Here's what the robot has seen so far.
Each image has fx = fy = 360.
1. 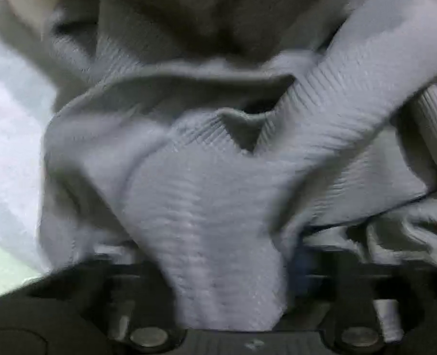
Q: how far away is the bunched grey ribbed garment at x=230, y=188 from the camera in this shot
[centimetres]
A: Approximately 11.3 centimeters.
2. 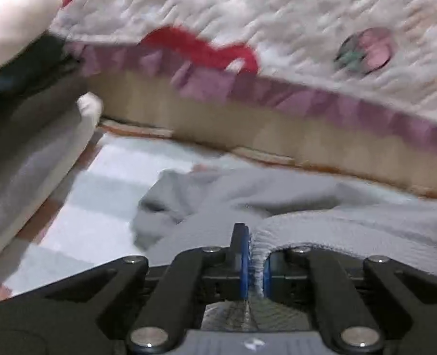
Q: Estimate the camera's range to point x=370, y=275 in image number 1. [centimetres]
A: Depth: 8.7 centimeters.
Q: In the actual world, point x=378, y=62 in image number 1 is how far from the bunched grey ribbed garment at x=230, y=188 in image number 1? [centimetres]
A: Around 7.3 centimeters.
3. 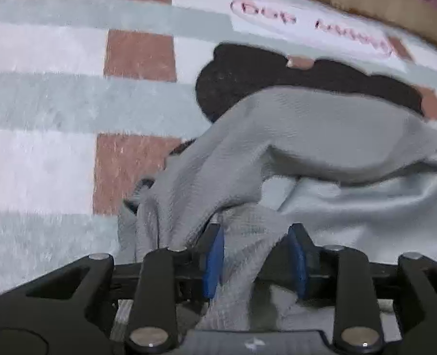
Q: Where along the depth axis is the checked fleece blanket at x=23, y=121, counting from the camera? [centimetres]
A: Roughly 24.7 centimeters.
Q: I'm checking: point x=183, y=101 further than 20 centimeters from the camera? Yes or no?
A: Yes
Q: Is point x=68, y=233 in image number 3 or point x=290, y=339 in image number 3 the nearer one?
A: Point x=290, y=339 in image number 3 is closest.
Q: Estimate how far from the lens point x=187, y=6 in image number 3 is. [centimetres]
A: About 39.4 centimeters from the camera.
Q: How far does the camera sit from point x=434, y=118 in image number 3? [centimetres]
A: The depth is 43.7 centimeters.
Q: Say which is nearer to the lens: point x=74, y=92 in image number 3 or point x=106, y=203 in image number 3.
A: That would be point x=106, y=203 in image number 3.
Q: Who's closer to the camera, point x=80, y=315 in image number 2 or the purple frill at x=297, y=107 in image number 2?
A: Point x=80, y=315 in image number 2 is nearer the lens.
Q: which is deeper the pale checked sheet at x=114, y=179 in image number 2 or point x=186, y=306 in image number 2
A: The pale checked sheet at x=114, y=179 in image number 2 is deeper.
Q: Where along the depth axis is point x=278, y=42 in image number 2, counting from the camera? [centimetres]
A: Point x=278, y=42 in image number 2 sits about 43.0 centimeters away.
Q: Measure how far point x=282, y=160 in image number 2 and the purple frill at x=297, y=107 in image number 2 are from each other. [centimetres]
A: Roughly 9.1 centimeters.
